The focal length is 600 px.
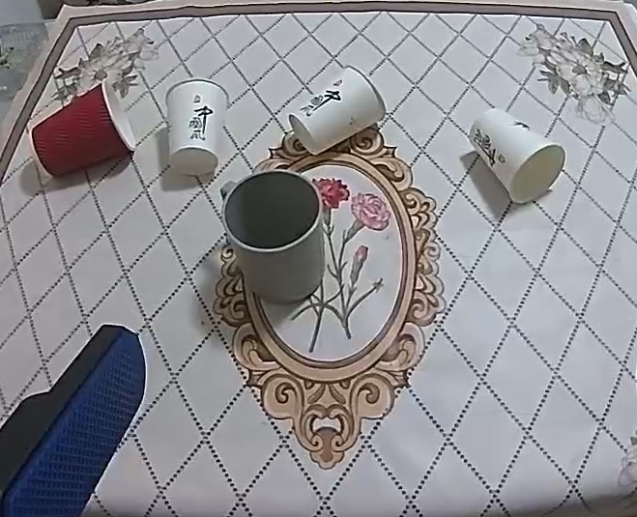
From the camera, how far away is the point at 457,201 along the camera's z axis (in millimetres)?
606

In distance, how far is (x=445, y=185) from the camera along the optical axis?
24.32 inches

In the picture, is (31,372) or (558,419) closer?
(558,419)

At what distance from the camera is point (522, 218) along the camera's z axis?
0.587 m

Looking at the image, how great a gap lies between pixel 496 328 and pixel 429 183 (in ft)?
0.585

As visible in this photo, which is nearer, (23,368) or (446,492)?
(446,492)

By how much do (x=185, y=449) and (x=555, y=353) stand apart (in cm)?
33.7

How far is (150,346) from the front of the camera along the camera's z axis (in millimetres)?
542

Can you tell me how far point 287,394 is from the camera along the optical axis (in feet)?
1.676

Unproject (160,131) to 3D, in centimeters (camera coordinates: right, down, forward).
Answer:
(-19.1, -14.6, 68.8)

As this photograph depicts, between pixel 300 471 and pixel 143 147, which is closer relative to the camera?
pixel 300 471

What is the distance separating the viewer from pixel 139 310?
56.3 centimetres

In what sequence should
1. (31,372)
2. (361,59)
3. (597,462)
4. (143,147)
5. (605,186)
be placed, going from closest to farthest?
(597,462) < (31,372) < (605,186) < (143,147) < (361,59)

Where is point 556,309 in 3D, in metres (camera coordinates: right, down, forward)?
(0.222, 0.053, 0.531)

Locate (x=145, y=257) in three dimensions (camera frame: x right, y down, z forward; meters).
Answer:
(-0.177, 0.003, 0.595)

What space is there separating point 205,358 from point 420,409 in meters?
0.196

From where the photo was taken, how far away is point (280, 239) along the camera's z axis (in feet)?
1.798

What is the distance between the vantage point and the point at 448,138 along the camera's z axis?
2.136ft

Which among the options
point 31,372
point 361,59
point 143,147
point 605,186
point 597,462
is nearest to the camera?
point 597,462

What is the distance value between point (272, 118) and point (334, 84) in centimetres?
10.1

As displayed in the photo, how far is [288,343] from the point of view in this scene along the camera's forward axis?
537 mm

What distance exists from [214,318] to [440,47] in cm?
45.9

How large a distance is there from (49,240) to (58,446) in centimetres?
58.1
